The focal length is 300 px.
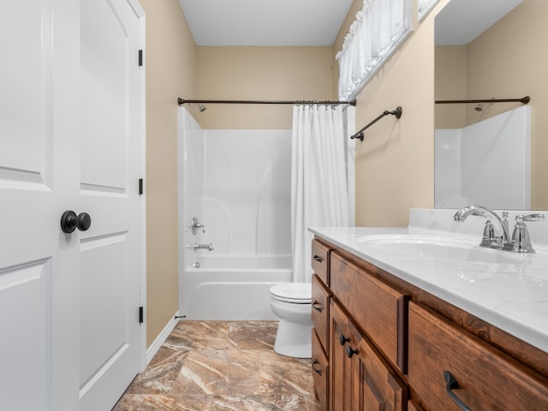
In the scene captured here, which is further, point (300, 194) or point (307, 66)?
point (307, 66)

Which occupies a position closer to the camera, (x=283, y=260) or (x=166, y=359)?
(x=166, y=359)

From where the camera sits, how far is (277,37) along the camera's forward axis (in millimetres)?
3113

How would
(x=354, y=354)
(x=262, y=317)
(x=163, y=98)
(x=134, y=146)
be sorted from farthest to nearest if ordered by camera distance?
(x=262, y=317) → (x=163, y=98) → (x=134, y=146) → (x=354, y=354)

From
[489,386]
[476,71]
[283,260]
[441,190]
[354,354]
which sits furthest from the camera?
[283,260]

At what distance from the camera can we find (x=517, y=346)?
1.08 ft

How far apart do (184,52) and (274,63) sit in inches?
40.5

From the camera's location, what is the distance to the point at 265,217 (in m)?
3.33

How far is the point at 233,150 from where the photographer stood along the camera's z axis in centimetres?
334

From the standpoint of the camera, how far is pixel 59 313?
2.80 feet

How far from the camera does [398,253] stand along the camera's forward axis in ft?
2.52

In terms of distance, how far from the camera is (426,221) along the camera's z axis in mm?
1391

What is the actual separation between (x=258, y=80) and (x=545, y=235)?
3048mm

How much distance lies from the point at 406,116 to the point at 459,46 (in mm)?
461

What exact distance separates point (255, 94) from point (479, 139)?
2.64 m

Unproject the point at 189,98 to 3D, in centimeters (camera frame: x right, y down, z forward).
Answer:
(-84, -106, 293)

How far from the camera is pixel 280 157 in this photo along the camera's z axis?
335 cm

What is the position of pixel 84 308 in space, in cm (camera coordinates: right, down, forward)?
(-74, 41, 116)

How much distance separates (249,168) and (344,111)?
1247mm

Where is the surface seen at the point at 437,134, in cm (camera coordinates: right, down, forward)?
(73, -32, 133)

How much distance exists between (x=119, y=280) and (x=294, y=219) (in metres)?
1.45

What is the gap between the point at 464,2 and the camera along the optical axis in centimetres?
115

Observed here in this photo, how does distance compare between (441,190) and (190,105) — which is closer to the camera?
(441,190)
